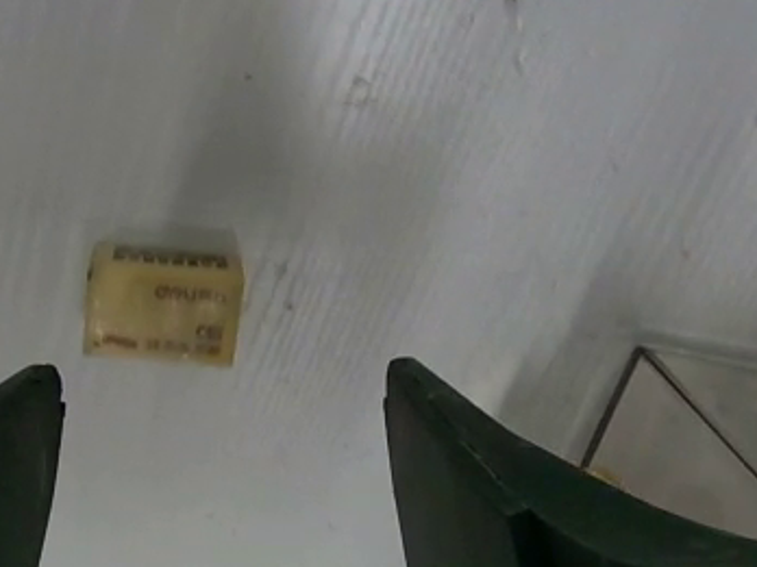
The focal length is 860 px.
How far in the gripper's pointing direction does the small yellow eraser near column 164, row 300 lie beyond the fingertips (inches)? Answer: 1.1in forward.
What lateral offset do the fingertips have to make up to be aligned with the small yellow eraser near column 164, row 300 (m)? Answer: Probably 0.013m left.
